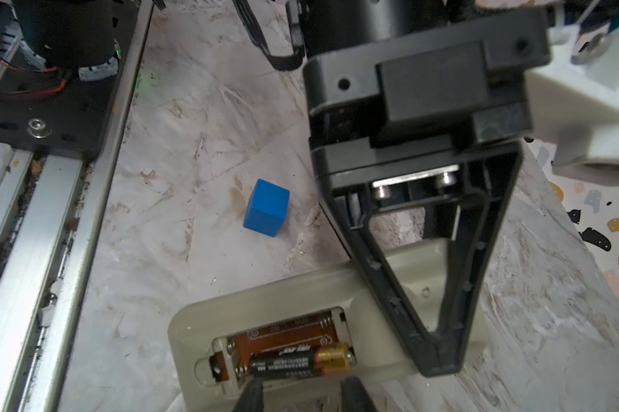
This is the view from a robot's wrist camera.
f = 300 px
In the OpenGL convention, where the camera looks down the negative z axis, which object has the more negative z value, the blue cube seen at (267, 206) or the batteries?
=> The blue cube.
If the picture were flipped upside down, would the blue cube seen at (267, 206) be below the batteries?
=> Yes.
